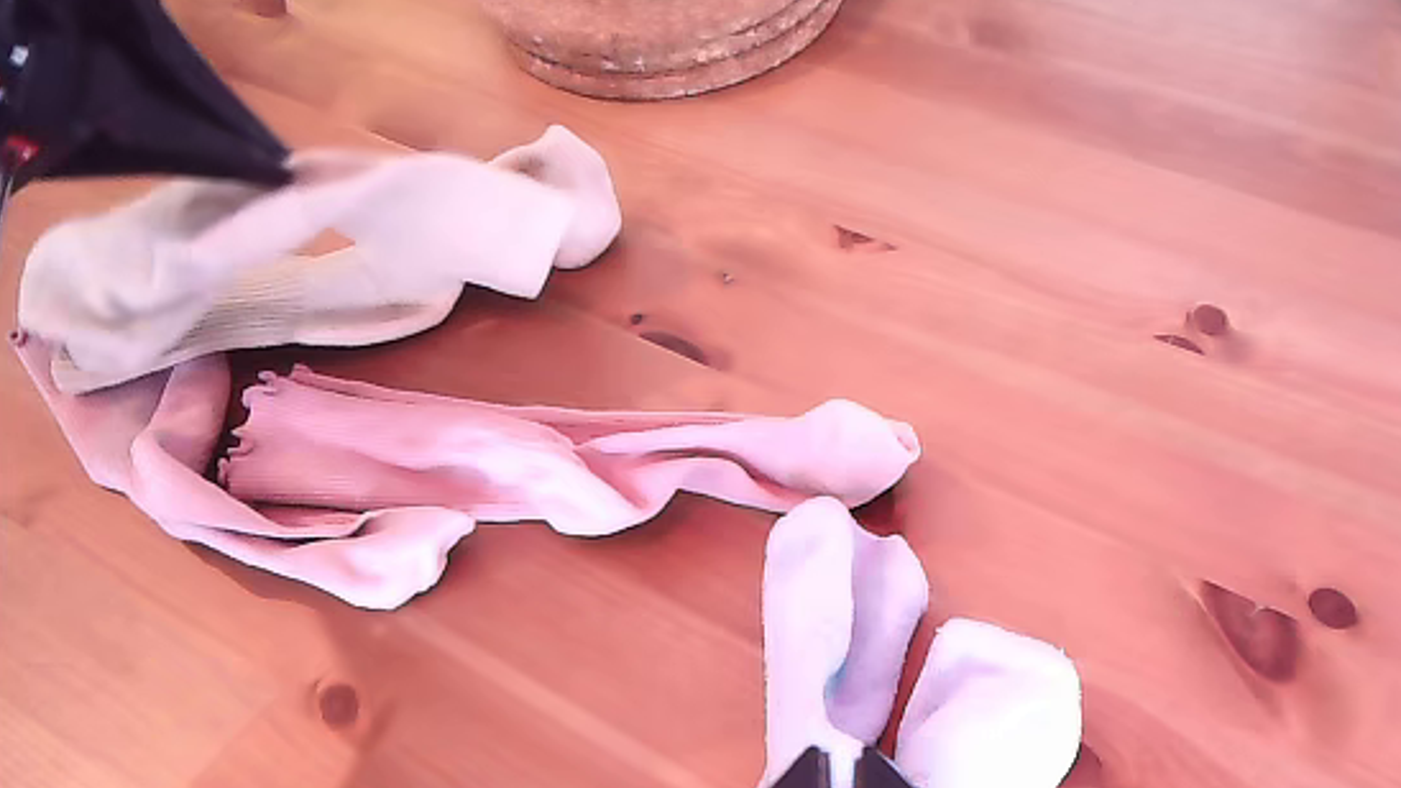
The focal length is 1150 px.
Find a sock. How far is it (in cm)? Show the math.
Pixel: (177, 277)
Edge pixels: (301, 155), (333, 344)
Size in pixels = sqrt((333 - 301)^2 + (344 - 155)^2) = 192 px
Physical size: about 6.8 cm
Distance from the camera = focal length * physical size / size in pixels = 1150 * 6.8 / 192 = 40.7 cm
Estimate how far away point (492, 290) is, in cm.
47.7
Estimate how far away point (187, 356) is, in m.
0.43
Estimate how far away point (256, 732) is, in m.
0.36
